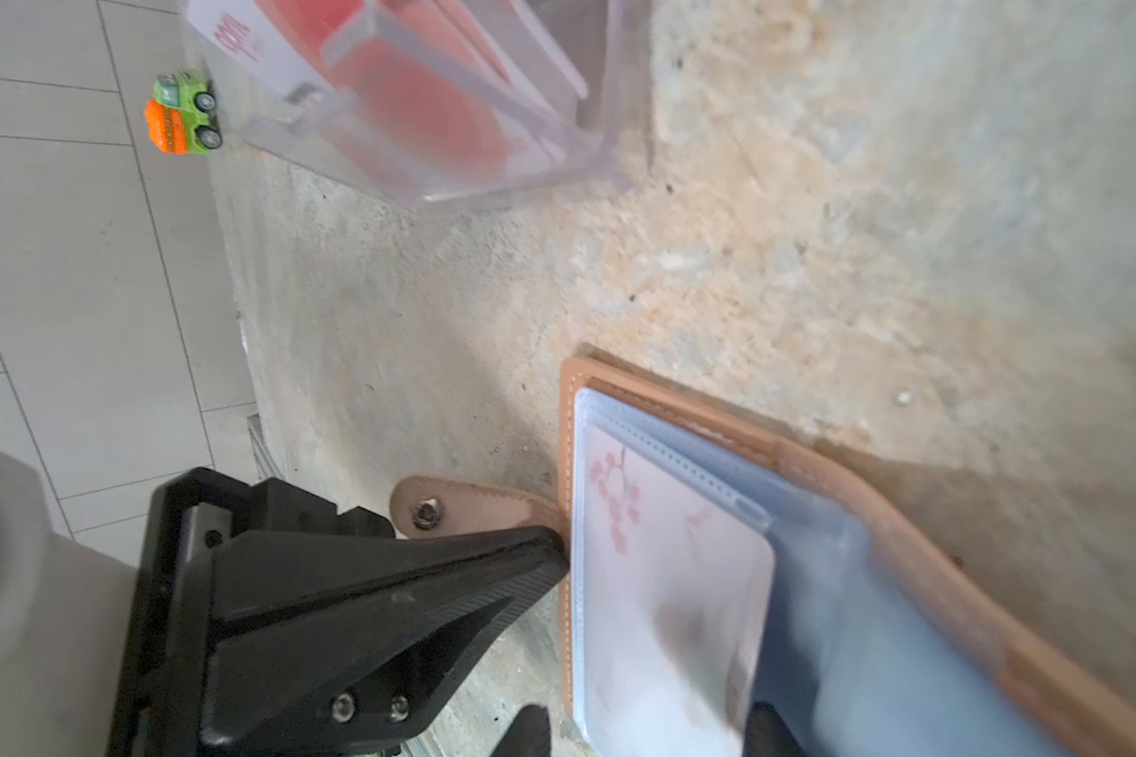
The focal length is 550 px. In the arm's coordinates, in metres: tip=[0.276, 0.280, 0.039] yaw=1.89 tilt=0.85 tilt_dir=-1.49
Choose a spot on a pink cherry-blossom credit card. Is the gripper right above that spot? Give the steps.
Pink cherry-blossom credit card: pixel (669, 616)
Spot straight below the gripper: (724, 668)
Gap right in the image ≈ -0.016 m
Gap up in the image ≈ 0.002 m
Image right, in the arm's axes = (cos(yaw), sin(yaw)) = (cos(1.89), sin(1.89)) = (-0.314, 0.949)
Image up, in the arm's axes = (-sin(yaw), cos(yaw)) = (-0.949, -0.314)
Move = gap right × image right + gap up × image up = -0.016 × (-0.314, 0.949) + 0.002 × (-0.949, -0.314) = (0.003, -0.016) m
New position = tip + move = (0.276, 0.280) + (0.003, -0.016) = (0.279, 0.264) m
Distance to move = √(0.003² + (-0.016)²) = 0.016 m
Lined up (within 0.02 m)? 0.016 < 0.02, so yes
